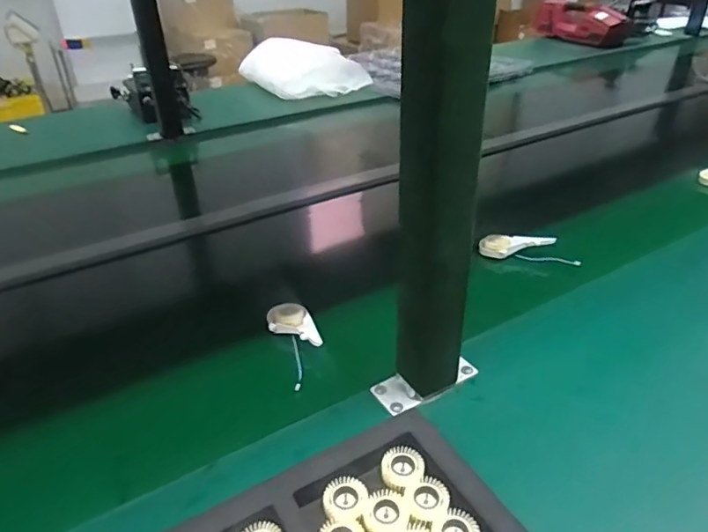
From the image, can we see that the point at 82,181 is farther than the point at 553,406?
Yes

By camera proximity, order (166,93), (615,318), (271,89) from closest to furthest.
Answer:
(615,318), (166,93), (271,89)

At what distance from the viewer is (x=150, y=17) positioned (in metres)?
0.99

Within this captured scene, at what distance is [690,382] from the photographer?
481 millimetres

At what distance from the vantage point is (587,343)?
51.7 cm

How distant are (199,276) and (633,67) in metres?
1.77

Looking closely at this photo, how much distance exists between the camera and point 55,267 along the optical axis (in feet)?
2.42

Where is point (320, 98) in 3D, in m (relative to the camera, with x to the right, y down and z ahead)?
(-0.087, -0.444, 1.362)

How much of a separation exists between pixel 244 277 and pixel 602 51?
4.524 ft

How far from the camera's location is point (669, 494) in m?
0.42

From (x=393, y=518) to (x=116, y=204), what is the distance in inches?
47.01

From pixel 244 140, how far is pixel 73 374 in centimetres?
82.7

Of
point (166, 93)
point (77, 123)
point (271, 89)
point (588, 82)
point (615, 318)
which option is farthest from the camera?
point (588, 82)

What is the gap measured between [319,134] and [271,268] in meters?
0.38

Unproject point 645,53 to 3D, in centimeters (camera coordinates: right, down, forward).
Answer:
(108.0, -78.9, 191.2)

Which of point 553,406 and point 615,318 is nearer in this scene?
point 553,406

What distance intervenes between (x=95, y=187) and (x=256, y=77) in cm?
54.2

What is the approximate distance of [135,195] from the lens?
1.32 meters

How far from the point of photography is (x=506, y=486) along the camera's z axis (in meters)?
0.42

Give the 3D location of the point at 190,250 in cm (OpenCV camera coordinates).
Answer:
(-45.0, -4.2, 141.9)

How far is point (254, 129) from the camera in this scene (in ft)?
4.37

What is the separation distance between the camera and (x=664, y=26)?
5.998 feet

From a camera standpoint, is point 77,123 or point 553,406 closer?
point 553,406
